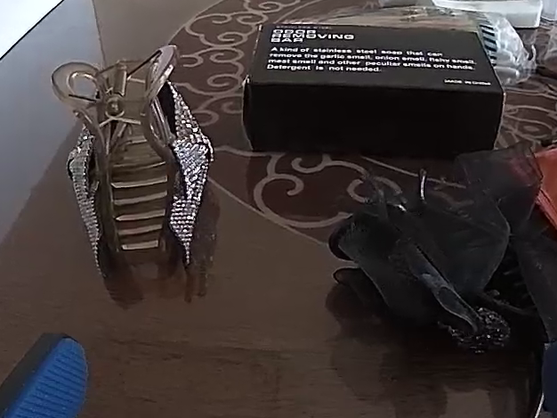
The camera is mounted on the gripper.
Q: real length of the black box at column 373, row 88? Answer in a sentence.
A: It's about 106mm long.
Q: Locate a black bow clip and estimate the distance from the camera (mm).
A: column 431, row 258, 155mm
